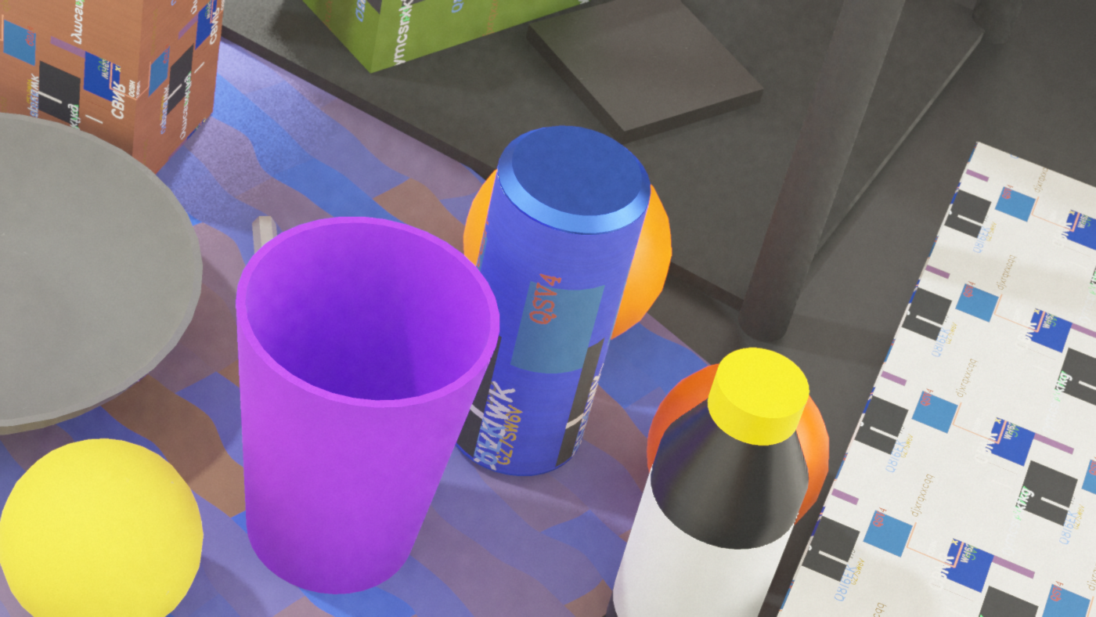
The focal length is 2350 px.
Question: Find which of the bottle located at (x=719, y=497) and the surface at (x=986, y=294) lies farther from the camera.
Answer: the surface at (x=986, y=294)

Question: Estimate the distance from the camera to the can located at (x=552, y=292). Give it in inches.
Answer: about 31.5 inches

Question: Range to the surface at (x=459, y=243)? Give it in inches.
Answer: about 37.6 inches

